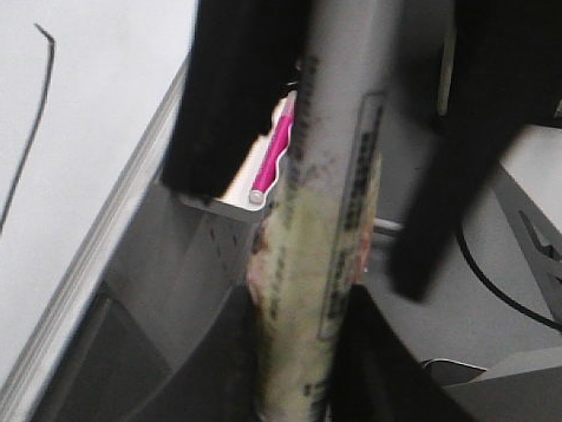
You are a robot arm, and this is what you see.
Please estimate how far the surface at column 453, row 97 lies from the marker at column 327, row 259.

2.9 centimeters

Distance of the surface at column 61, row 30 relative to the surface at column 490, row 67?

31.2 centimeters

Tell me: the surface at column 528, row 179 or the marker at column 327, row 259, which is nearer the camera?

the marker at column 327, row 259

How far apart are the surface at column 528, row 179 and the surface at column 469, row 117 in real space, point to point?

44.0 centimeters

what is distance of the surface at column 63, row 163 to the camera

32.3 centimeters

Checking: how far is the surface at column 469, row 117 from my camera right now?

7.7 centimeters

